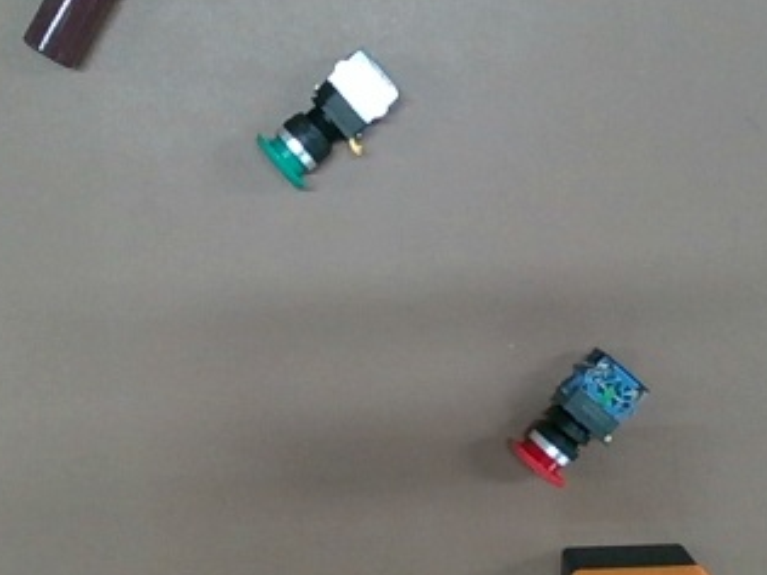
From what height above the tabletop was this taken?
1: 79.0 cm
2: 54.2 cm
2

